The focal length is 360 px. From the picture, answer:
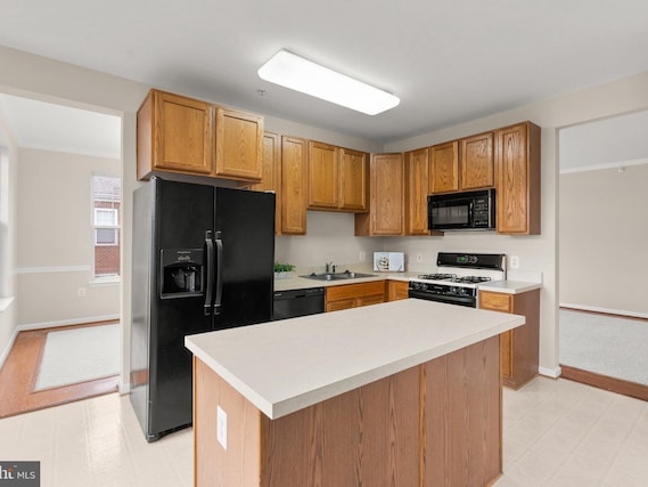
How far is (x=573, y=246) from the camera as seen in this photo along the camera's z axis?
652 centimetres

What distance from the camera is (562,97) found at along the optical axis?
3.25 metres

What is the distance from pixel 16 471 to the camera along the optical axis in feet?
6.67

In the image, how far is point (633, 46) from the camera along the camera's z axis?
7.99 ft

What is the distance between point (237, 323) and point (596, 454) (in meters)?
2.47

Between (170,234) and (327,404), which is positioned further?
(170,234)

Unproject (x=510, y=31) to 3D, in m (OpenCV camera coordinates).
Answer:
(1.19, -1.35, 2.27)

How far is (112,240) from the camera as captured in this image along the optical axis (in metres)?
5.71

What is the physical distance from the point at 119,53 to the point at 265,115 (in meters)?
1.50

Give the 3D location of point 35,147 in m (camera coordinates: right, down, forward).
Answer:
(-4.00, -1.33, 4.96)

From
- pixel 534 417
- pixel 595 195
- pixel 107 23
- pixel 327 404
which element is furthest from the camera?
pixel 595 195

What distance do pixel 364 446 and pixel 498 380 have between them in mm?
996

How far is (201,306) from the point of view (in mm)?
2483

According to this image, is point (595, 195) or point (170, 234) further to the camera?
point (595, 195)

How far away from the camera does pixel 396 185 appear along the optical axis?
431 cm

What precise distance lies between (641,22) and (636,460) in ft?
8.68

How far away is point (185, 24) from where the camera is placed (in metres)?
2.21

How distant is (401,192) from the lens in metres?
4.28

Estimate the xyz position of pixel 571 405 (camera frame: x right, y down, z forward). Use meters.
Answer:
(1.96, 1.28, 2.82)

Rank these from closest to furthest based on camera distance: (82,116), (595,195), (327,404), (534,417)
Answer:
(327,404)
(534,417)
(82,116)
(595,195)

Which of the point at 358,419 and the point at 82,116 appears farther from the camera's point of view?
the point at 82,116

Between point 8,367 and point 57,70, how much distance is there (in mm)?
2936

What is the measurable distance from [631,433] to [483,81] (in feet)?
9.25
